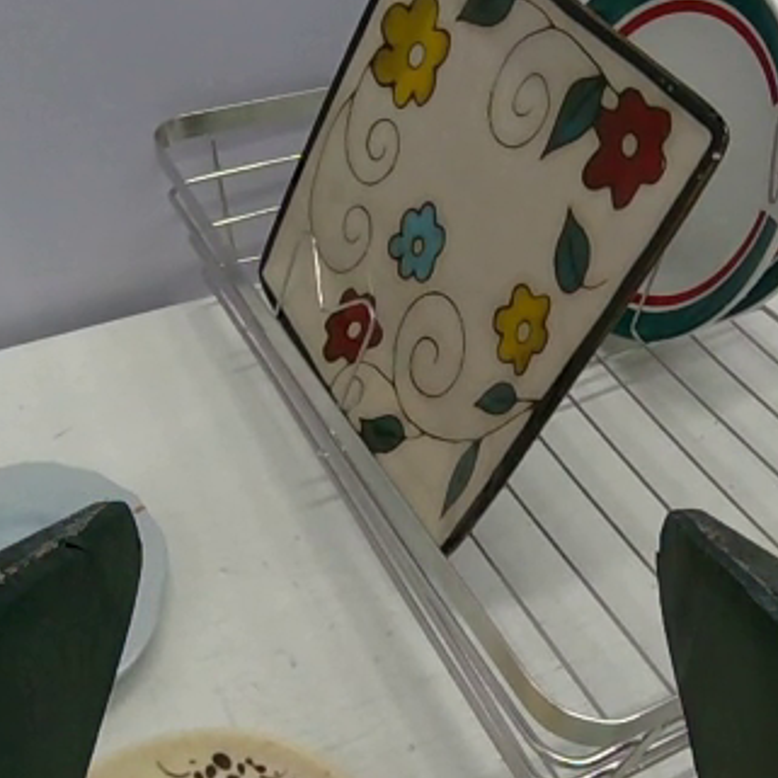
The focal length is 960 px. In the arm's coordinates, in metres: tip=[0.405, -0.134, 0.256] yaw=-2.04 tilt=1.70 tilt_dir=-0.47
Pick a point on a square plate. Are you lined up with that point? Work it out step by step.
Square plate: pixel (483, 192)
Going straight down, the gripper lands: below the picture
Gap right in the picture ≈ 0.029 m
Gap up in the picture ≈ 0.251 m
Picture right, in the arm's axes = (cos(yaw), sin(yaw)) = (cos(-2.04), sin(-2.04)) = (-0.452, -0.892)
Picture up, in the arm's axes = (-sin(yaw), cos(yaw)) = (0.892, -0.452)
Move = gap right × picture right + gap up × picture up = 0.029 × (-0.452, -0.892) + 0.251 × (0.892, -0.452) = (0.211, -0.139) m
Target = tip + move = (0.405, -0.134) + (0.211, -0.139) = (0.616, -0.273) m
Distance to move = √(0.211² + (-0.139)²) = 0.253 m
Lined up (within 0.02 m)? 0.253 ≥ 0.02, so no
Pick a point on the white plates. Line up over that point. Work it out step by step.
White plates: pixel (750, 83)
Going straight down, the gripper lands: below the picture
Gap right in the picture ≈ 0.157 m
Gap up in the picture ≈ 0.339 m
Picture right, in the arm's axes = (cos(yaw), sin(yaw)) = (cos(-2.04), sin(-2.04)) = (-0.452, -0.892)
Picture up, in the arm's axes = (-sin(yaw), cos(yaw)) = (0.892, -0.452)
Move = gap right × picture right + gap up × picture up = 0.157 × (-0.452, -0.892) + 0.339 × (0.892, -0.452) = (0.231, -0.293) m
Target = tip + move = (0.405, -0.134) + (0.231, -0.293) = (0.636, -0.427) m
Distance to move = √(0.231² + (-0.293)²) = 0.373 m
Lined up before the move (within 0.02 m)? 0.373 ≥ 0.02, so no
